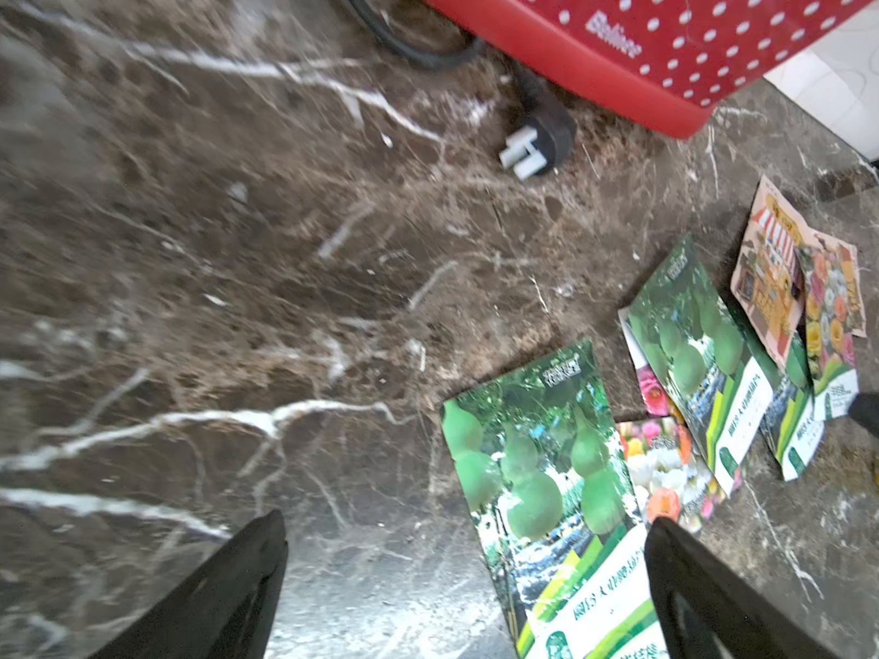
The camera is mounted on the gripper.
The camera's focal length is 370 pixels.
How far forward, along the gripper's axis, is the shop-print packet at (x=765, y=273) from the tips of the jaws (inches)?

Roughly 11.2 inches ahead of the tips.

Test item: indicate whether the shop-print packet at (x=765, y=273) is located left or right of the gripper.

I'm going with right.

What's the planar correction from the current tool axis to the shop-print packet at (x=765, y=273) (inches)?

Move 11.8 inches right and 1.2 inches down.

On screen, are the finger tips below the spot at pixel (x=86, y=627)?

No.

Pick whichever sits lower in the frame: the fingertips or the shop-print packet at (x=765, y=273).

In the frame, the fingertips appear lower than the shop-print packet at (x=765, y=273).

